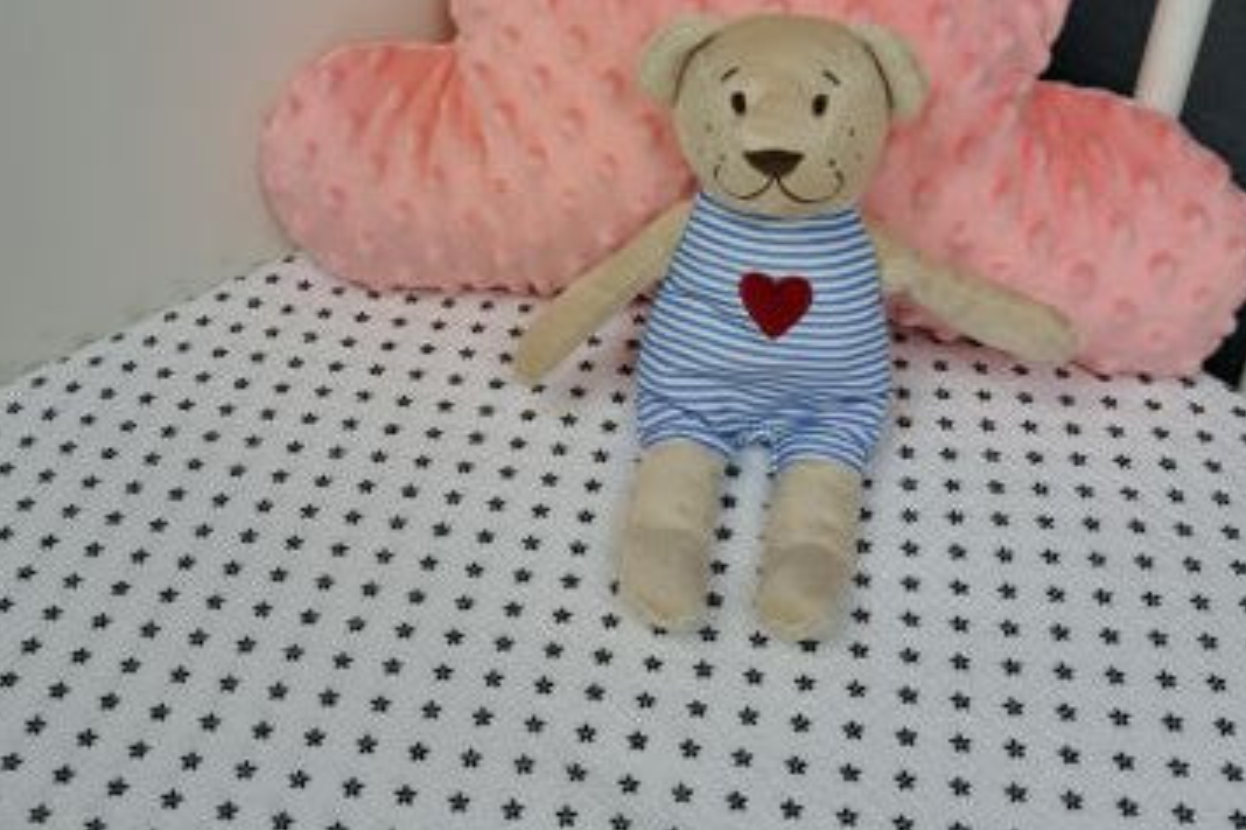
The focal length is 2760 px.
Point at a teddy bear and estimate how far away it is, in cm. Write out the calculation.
Position in the image: (768, 309)
Edge pixels: (761, 618), (803, 22)
Apparent span = sqrt((803 - 761)^2 + (618 - 22)^2) = 597 px
Real span: about 27.4 cm
Distance = focal length * real span / apparent span = 2760 * 27.4 / 597 = 126.7 cm
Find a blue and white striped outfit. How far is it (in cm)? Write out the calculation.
Position in the image: (754, 362)
Edge pixels: (771, 471), (775, 222)
Apparent span = sqrt((775 - 771)^2 + (471 - 222)^2) = 249 px
Real span: about 11.5 cm
Distance = focal length * real span / apparent span = 2760 * 11.5 / 249 = 127.5 cm
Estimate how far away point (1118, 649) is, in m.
1.210
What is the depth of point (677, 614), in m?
1.202
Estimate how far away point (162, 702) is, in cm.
117.8
